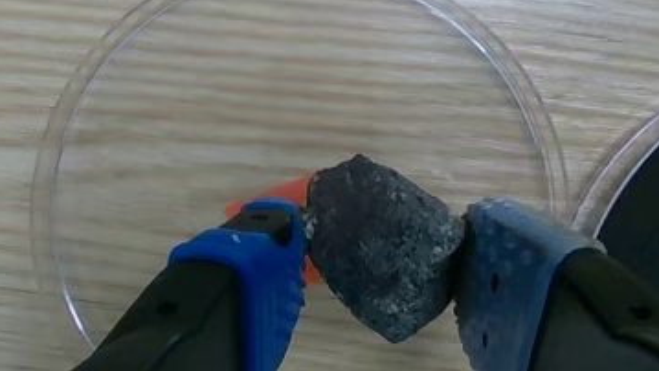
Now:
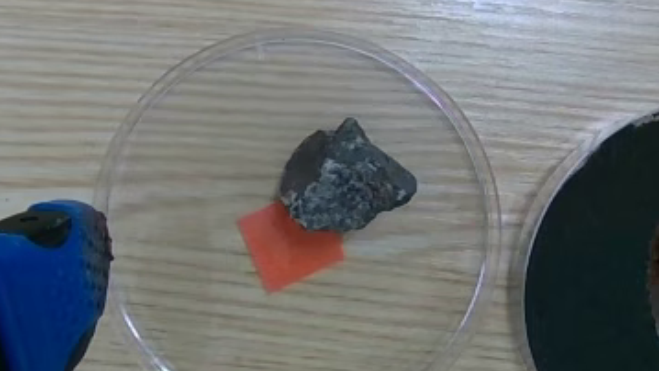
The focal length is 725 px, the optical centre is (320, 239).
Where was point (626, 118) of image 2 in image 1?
out of view
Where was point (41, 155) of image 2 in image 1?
out of view
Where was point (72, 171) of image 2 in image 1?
out of view
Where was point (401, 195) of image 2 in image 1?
moved
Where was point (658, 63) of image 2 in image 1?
out of view
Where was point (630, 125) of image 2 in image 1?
out of view
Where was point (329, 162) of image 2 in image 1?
moved
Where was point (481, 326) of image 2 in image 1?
hidden
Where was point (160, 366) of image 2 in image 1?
out of view
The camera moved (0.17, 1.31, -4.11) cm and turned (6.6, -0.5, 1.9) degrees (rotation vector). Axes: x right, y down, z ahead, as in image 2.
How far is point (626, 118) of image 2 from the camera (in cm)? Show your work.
In image 1: out of view, so can't triangulate
Estimated depth ≈ 17.7 cm
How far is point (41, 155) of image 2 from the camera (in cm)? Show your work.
In image 1: out of view, so can't triangulate
Estimated depth ≈ 17.5 cm
